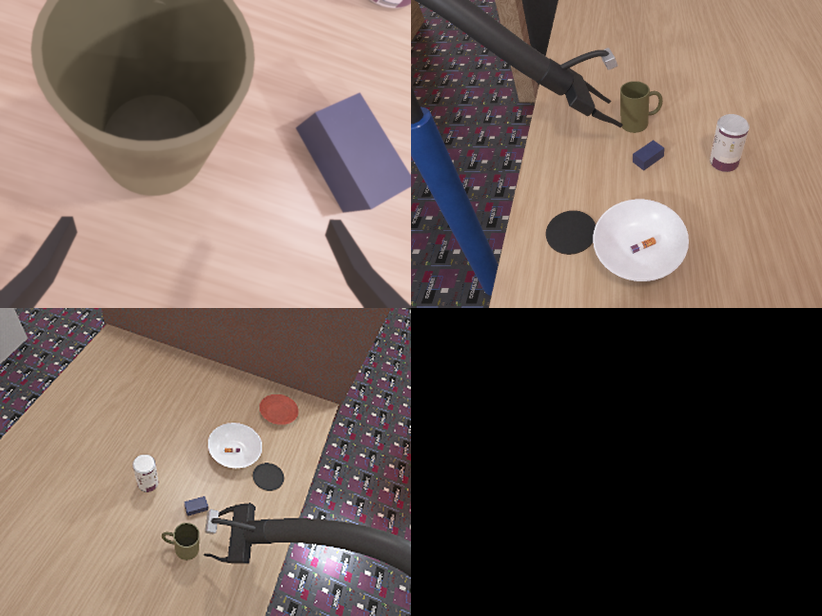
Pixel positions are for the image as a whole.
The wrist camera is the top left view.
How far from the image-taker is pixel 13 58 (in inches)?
7.86

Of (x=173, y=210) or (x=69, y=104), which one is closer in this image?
(x=69, y=104)

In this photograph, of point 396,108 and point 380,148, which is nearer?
point 380,148

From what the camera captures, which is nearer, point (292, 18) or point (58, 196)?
point (58, 196)

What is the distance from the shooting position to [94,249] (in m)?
0.177

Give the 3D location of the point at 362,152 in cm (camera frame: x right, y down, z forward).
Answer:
(9.6, -0.1, 18.6)

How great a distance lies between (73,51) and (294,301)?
18.0 centimetres

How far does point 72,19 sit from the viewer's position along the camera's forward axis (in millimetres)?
108

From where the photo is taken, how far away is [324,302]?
0.188 meters

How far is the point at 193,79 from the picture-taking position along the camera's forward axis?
0.549 ft

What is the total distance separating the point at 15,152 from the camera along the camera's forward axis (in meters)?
0.185

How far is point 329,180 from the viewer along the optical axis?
0.204 meters

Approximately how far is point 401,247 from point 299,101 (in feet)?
0.397

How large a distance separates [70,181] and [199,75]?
0.101 m

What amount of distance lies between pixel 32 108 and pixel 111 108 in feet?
0.170

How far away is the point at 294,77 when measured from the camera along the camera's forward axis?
227 mm

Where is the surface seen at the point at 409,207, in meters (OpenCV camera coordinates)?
(0.143, 0.038, 0.213)
